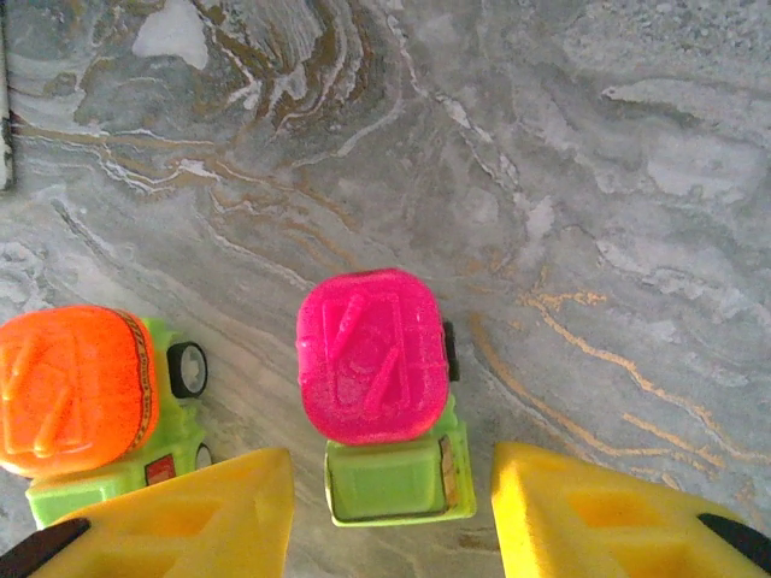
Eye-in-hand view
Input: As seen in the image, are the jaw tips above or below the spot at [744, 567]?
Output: above
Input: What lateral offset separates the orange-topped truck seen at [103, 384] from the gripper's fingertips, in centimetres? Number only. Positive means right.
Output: -5.0
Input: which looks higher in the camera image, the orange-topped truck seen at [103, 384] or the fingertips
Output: the orange-topped truck seen at [103, 384]
